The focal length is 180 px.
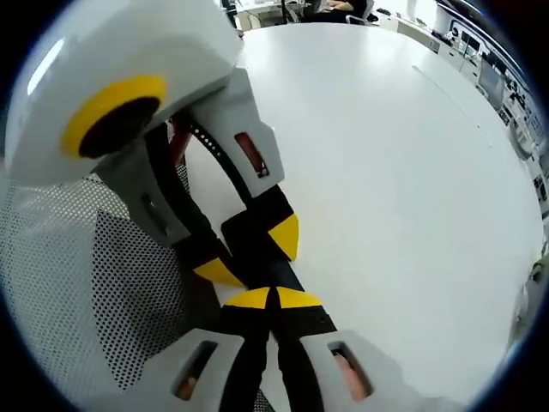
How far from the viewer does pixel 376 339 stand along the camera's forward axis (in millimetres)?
105

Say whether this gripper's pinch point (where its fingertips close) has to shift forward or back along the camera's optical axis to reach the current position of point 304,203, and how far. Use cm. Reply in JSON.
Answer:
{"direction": "forward", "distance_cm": 3.3}

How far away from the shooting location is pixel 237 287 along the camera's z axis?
0.449 ft

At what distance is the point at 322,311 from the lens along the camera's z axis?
0.236 ft

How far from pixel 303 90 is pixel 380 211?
0.20 metres

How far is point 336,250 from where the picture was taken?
0.14 metres

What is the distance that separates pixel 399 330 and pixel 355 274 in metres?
0.08

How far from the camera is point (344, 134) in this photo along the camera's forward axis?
18.6 cm

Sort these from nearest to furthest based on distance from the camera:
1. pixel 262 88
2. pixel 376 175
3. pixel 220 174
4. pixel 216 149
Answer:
1. pixel 216 149
2. pixel 376 175
3. pixel 220 174
4. pixel 262 88

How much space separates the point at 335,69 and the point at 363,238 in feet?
0.98

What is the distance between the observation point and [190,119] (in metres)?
0.06

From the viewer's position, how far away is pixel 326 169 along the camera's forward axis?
0.17 m

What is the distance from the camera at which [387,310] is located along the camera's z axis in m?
0.11

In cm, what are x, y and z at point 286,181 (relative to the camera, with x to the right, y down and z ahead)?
(1.2, -2.3, 17.2)

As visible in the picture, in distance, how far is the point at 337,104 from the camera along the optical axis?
207mm

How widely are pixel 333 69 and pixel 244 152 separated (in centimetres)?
30.7

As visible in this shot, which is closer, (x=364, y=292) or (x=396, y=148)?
(x=364, y=292)

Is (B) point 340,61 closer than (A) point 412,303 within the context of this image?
No

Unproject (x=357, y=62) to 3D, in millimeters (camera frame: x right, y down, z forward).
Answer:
(177, -302, 260)

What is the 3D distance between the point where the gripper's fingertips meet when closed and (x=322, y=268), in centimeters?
3.1

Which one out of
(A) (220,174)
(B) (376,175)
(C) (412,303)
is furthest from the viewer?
(A) (220,174)

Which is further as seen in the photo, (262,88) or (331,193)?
(262,88)

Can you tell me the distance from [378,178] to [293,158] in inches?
3.59

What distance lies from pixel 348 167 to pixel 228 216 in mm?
128

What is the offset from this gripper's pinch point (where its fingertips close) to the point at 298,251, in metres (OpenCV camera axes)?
(0.010, -0.017, 0.018)

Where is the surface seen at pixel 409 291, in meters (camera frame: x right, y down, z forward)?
(0.125, 0.079, 0.116)

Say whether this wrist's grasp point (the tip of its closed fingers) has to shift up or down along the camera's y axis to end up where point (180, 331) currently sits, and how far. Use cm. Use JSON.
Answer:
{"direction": "down", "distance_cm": 5.3}
